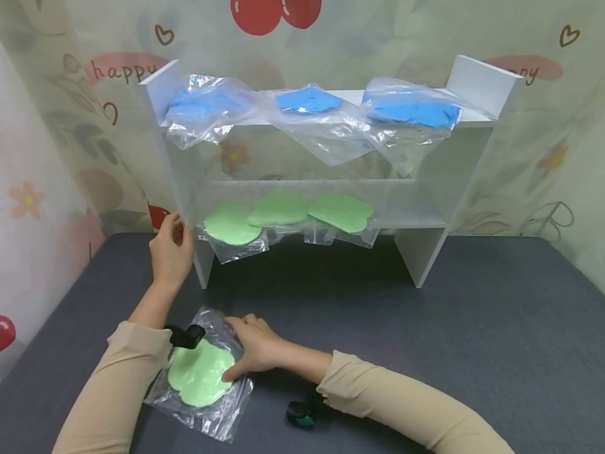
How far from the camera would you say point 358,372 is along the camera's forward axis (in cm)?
37.4

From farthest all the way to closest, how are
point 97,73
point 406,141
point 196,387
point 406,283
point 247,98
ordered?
point 406,283, point 97,73, point 196,387, point 247,98, point 406,141

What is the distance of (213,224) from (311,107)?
232mm

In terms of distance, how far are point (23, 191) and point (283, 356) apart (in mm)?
483

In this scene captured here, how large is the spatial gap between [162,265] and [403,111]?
0.368 meters

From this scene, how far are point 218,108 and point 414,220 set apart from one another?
1.106 ft

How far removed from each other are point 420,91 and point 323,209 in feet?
0.707

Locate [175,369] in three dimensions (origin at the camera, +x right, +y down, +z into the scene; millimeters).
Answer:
(-190, 236, 454)

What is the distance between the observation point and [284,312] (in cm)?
54.9

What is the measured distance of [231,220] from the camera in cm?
47.8

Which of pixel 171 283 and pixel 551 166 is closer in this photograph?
pixel 171 283

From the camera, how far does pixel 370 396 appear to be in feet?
1.213

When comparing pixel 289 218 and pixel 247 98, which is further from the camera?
pixel 289 218

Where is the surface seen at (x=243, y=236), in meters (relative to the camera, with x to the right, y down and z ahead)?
(-0.086, 0.015, 0.455)

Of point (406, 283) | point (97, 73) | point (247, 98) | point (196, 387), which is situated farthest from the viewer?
point (406, 283)

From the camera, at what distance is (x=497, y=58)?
0.529 metres

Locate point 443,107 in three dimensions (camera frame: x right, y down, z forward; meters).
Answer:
(0.161, -0.152, 0.376)

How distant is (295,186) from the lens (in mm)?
554

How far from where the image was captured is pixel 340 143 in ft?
1.113

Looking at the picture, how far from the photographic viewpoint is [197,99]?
0.375 m

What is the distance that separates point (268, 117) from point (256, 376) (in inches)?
15.47

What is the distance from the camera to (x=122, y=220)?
29.21 inches

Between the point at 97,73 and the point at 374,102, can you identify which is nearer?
the point at 374,102
